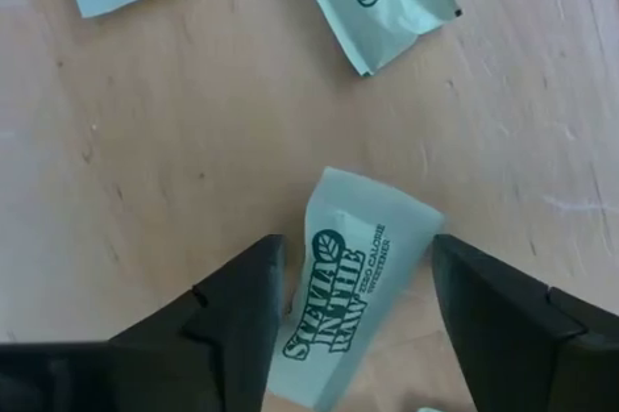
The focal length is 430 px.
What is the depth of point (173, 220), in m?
0.105
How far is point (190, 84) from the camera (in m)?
0.101
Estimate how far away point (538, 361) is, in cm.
6.4
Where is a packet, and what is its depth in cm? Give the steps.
Location: (372, 228)
Edge pixels: (278, 394), (389, 187)
Span in the image = sqrt((389 - 278)^2 + (394 - 187)^2) = 235 px
Actual span ≈ 6.1 cm
Depth = focal length * actual span / span in the image = 430 * 6.1 / 235 = 11.2 cm
